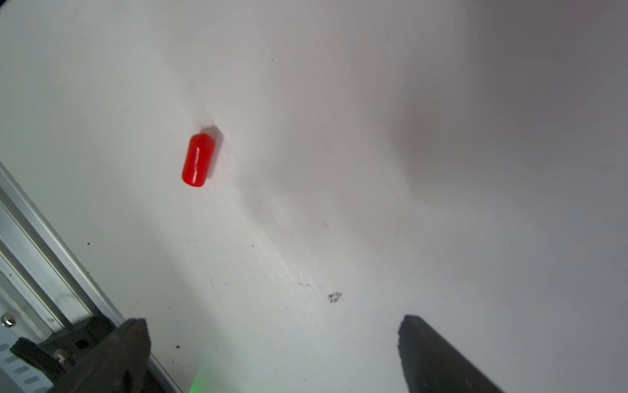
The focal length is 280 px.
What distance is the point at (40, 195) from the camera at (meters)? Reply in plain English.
Measured from the camera, the point at (40, 195) is 0.144 m away.
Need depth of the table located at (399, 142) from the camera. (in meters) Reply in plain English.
Relative to the camera, the table located at (399, 142) sits at a depth of 0.126 m.
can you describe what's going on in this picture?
a small, glossy red piece is lying on a pale, slightly marked surface. dark gripper fingers poke in at the bottom edge, and there's a silver metal rail with some hardware in the lower left corner. a bit of green light shows near the bottom too.
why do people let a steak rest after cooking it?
resting helps the meat hold onto its juices when you cut it.
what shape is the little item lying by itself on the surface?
it's a short cylinder with a rounded end.
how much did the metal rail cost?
can't tell from a photo.
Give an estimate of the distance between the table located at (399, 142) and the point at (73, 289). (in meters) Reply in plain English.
Taking depth into account, the table located at (399, 142) and the point at (73, 289) are 0.216 m apart.
